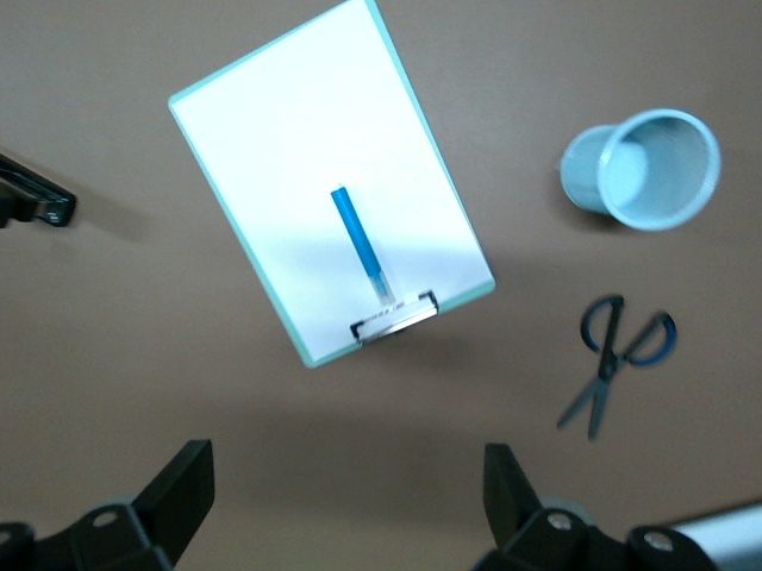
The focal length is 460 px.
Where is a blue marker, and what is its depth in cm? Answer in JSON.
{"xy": [363, 249], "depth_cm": 45.9}
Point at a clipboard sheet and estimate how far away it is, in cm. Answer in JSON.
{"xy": [316, 113], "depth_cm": 44.8}
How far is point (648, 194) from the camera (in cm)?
42.2
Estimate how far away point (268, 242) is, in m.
0.479
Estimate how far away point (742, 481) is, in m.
0.511
